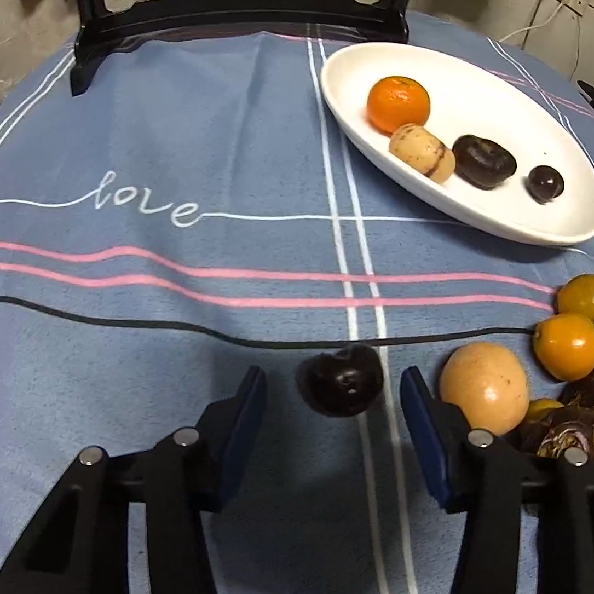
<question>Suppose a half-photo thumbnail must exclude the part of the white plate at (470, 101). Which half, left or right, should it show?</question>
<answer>Left</answer>
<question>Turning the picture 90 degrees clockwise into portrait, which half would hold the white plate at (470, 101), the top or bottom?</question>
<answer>Bottom</answer>
